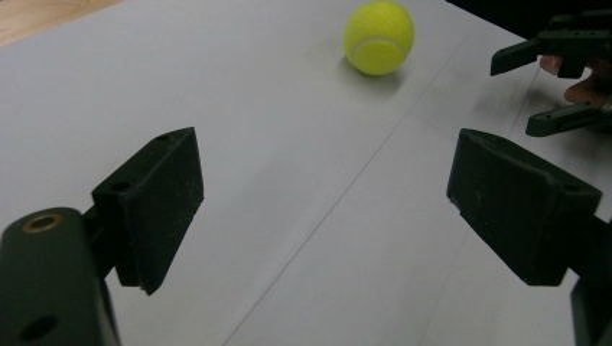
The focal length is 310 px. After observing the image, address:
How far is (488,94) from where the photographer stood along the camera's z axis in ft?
1.120

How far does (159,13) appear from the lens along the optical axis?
0.323 meters

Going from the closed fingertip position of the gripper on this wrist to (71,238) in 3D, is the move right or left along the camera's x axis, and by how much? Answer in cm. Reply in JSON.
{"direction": "left", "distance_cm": 5.1}

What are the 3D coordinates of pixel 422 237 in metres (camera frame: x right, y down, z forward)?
(0.085, 0.047, 0.230)

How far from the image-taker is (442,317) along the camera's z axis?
0.200 metres

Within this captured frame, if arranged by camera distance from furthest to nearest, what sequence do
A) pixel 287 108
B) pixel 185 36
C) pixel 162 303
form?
pixel 185 36 > pixel 287 108 > pixel 162 303

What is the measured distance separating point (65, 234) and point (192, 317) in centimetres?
13.5

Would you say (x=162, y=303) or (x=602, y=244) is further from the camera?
(x=162, y=303)

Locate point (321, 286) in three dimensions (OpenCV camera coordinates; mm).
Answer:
(10, 71, 197)

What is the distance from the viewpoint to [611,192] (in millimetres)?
289

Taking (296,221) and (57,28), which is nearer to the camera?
(296,221)

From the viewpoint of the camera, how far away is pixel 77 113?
240 millimetres

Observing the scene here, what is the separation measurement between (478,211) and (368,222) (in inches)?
5.62

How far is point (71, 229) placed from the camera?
63 millimetres

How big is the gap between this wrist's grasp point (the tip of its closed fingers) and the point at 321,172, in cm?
13.8

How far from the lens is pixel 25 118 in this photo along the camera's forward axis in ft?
0.753

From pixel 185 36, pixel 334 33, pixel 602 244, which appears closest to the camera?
pixel 602 244

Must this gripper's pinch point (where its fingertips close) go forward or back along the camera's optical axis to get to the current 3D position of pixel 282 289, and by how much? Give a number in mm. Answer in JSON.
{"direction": "forward", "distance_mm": 85}

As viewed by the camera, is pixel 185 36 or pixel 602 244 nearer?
pixel 602 244

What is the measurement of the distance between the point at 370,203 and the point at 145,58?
0.781 ft

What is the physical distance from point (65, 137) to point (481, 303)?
31.5 cm

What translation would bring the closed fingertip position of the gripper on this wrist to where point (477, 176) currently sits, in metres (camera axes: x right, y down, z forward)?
(0.043, 0.006, -0.020)

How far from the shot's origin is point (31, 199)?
198 millimetres

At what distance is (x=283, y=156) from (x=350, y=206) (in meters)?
0.065

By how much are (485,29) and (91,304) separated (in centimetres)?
51.1

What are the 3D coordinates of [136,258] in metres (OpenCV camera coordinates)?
(-0.039, 0.020, 0.071)

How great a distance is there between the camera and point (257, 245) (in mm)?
204
